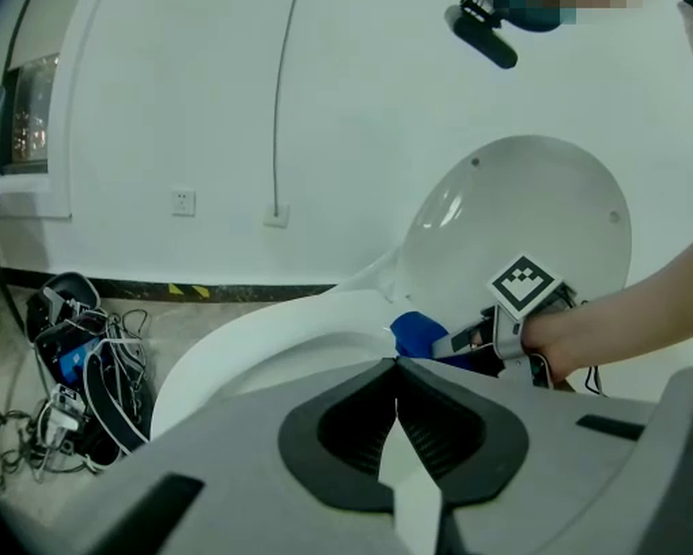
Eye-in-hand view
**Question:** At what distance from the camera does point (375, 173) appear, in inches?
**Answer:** I'd estimate 30.2 in.

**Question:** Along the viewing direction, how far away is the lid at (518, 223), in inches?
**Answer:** Roughly 10.2 in from the viewpoint.

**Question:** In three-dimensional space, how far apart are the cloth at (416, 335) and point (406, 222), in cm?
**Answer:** 76.8 cm

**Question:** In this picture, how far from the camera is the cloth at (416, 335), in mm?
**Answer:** About 299 mm from the camera.

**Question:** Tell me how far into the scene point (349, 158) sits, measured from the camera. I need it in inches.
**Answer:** Around 27.8 in.

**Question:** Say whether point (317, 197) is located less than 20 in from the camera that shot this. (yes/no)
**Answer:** no

